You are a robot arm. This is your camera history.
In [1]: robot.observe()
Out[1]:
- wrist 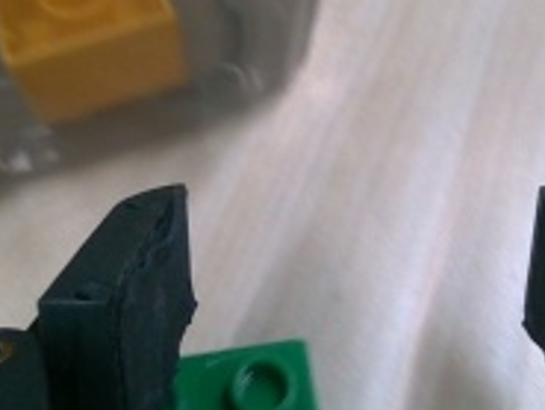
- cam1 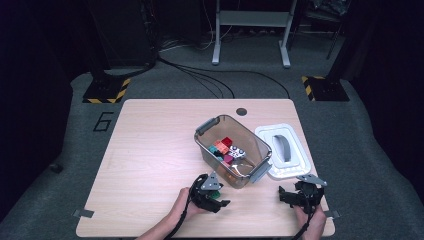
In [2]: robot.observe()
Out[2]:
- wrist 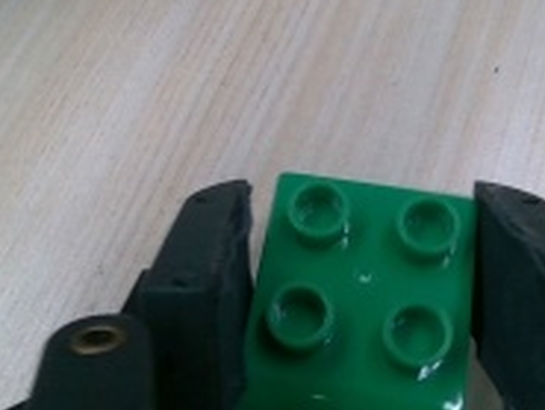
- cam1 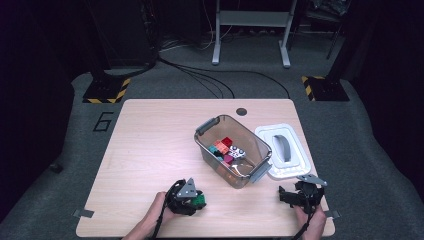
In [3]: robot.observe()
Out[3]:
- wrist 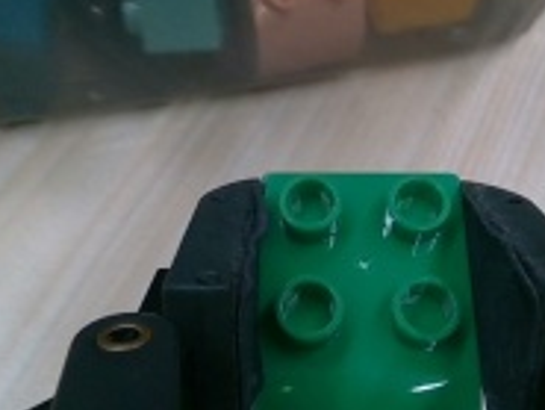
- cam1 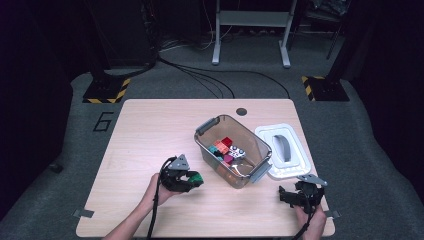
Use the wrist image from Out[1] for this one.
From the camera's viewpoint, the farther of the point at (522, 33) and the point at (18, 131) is the point at (522, 33).
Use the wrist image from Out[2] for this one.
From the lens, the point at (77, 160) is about 13 centimeters away.
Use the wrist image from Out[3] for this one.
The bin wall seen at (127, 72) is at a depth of 17 centimeters.
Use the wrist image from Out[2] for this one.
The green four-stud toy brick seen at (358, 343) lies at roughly 8 centimeters from the camera.
